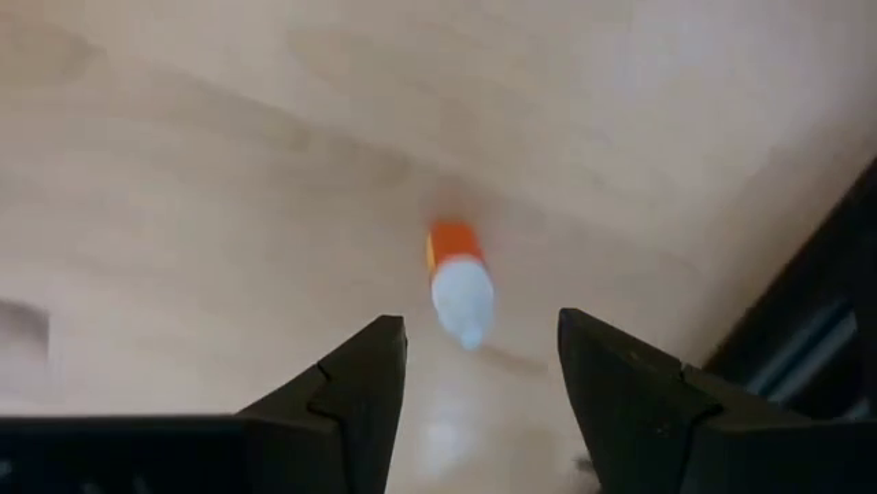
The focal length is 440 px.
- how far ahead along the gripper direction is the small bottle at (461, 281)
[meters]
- 0.017m
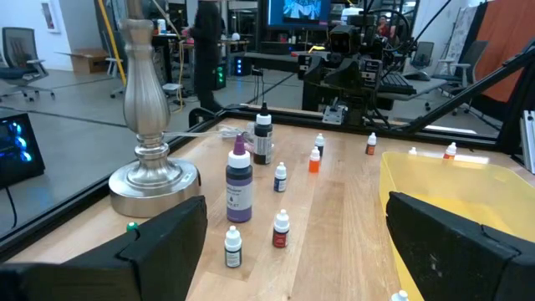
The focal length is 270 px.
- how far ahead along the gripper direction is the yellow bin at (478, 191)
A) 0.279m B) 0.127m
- A) 0.279m
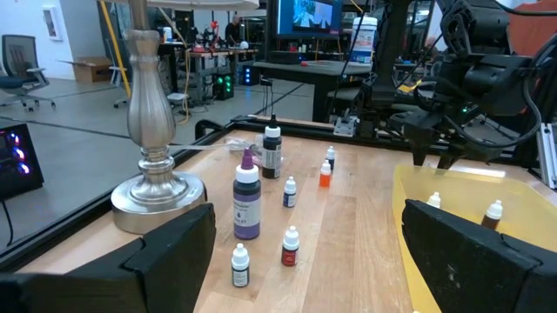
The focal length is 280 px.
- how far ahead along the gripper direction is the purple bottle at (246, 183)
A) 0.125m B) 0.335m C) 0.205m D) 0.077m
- C) 0.205m
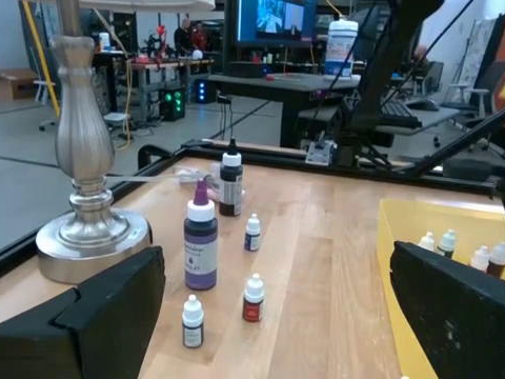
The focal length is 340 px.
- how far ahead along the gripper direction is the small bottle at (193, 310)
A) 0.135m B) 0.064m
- A) 0.135m
